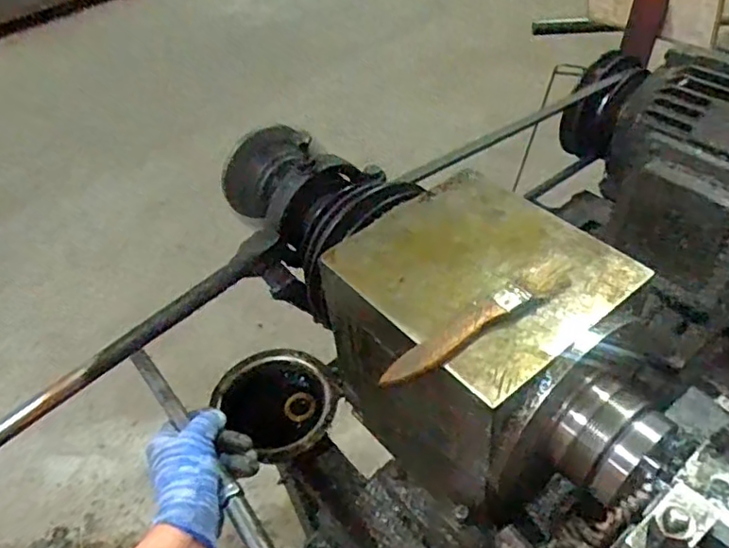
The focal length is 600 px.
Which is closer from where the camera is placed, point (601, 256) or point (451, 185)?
point (601, 256)

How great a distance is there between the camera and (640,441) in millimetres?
362

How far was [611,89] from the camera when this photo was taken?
0.687 metres

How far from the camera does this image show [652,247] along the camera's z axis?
1.905ft

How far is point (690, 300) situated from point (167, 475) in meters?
0.497

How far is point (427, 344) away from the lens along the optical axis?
0.365 meters

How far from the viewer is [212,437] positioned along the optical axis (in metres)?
0.507

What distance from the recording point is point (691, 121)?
0.585m

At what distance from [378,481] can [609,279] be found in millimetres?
358

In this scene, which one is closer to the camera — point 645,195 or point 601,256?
point 601,256

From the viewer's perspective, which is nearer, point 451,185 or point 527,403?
point 527,403

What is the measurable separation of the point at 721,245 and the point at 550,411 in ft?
0.873

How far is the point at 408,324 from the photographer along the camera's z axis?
1.274ft

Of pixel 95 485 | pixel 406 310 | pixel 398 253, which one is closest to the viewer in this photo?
pixel 406 310

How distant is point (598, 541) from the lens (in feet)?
1.241

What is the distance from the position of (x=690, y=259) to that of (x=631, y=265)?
19.6 cm

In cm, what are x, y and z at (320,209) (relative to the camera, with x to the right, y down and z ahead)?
(-4.3, -6.4, 59.4)

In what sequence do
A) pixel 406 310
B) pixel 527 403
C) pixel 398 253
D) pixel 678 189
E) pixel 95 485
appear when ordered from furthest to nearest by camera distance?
pixel 95 485, pixel 678 189, pixel 398 253, pixel 406 310, pixel 527 403

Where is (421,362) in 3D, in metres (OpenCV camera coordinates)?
(0.034, 0.053, 0.359)

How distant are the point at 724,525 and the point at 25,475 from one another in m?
1.544

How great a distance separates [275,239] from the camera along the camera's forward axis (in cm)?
56.8

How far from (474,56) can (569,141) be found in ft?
5.156

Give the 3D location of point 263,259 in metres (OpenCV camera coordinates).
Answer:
(-0.094, -0.014, 0.564)
